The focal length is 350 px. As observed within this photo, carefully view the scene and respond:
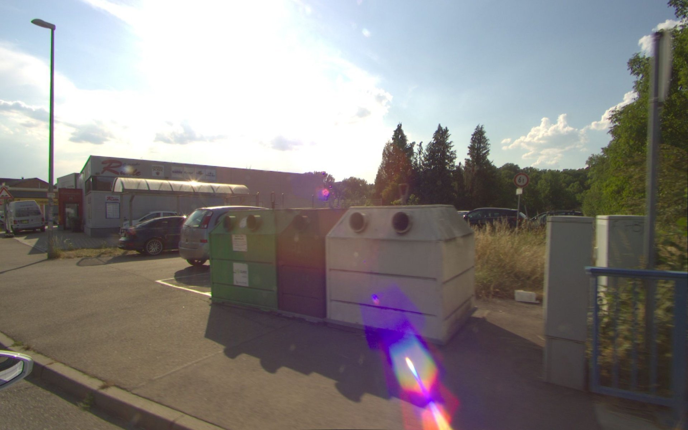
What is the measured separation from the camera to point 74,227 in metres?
26.1

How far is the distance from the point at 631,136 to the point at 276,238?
1725cm

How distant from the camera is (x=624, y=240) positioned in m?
4.29

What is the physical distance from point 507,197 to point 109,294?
133 feet

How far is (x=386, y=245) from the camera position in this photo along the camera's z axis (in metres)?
3.94

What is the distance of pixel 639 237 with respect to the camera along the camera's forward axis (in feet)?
13.9

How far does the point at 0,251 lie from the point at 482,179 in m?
40.4

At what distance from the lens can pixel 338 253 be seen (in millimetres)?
4352

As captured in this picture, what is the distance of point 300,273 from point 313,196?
2660cm

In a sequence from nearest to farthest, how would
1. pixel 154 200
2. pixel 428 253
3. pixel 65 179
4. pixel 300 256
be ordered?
pixel 428 253 → pixel 300 256 → pixel 154 200 → pixel 65 179

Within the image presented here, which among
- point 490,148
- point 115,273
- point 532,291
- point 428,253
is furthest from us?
point 490,148

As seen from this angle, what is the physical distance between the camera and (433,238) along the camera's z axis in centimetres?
370

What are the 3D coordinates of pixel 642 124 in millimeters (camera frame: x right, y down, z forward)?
(12845, -4008, 15150)

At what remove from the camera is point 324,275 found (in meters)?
4.45

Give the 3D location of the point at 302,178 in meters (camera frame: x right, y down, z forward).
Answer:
(-3.62, -3.51, 30.29)

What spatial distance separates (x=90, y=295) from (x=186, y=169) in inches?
775

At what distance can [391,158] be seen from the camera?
4381 cm

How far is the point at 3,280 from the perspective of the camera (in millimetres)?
8419

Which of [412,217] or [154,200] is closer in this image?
[412,217]

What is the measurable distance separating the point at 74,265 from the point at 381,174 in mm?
37408

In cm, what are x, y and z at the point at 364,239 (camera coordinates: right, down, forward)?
(24, 20, 414)

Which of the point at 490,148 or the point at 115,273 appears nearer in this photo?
the point at 115,273

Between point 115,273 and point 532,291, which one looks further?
point 115,273
